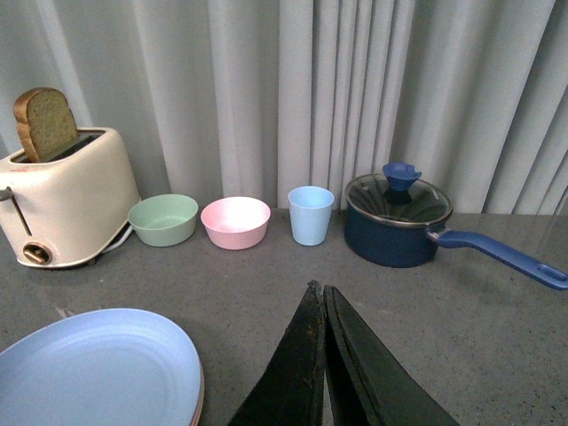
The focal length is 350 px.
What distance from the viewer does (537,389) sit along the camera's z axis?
0.38 meters

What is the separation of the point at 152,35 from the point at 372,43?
1.107ft

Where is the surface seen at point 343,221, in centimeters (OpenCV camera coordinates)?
(11.2, 0.8, 66.6)

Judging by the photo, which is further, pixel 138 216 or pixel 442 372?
pixel 138 216

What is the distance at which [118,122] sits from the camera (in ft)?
2.15

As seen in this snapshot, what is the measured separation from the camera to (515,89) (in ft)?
1.82

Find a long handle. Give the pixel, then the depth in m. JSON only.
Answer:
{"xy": [506, 256], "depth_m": 0.427}

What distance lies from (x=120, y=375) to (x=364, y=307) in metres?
0.31

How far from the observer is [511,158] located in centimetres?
63.5

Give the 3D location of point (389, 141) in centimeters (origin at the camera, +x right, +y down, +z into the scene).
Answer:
(18.5, -13.4, 62.4)

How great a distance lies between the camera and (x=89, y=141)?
597 mm

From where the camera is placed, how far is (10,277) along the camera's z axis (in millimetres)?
527

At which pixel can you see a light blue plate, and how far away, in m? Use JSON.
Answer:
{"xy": [90, 374], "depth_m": 0.377}

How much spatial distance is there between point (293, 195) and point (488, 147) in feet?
1.17

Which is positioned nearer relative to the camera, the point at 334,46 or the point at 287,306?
the point at 287,306

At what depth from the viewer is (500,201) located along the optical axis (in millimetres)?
683

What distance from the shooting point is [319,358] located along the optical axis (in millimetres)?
70

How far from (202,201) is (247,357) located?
1.302ft

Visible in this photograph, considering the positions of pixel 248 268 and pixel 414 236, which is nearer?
pixel 414 236
